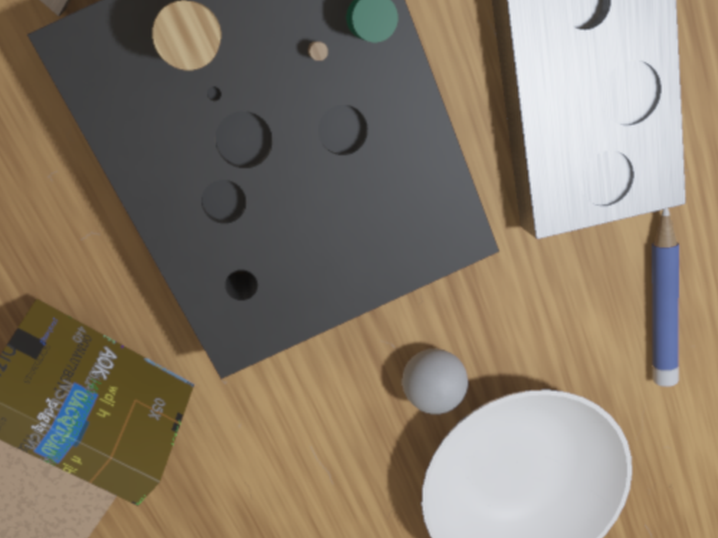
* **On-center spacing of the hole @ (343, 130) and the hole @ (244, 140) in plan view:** 5.4 cm
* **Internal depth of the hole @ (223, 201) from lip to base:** 0.9 cm
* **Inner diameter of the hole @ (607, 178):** 3.5 cm
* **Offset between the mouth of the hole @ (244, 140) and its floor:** 0.9 cm
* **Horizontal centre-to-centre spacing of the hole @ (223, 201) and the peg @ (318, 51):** 9.5 cm
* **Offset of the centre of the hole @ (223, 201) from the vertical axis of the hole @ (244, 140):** 3.5 cm
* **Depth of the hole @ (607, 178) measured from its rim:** 0.5 cm
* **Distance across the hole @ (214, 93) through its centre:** 0.8 cm
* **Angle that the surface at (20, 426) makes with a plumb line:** 67 degrees
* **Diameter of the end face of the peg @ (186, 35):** 3.0 cm
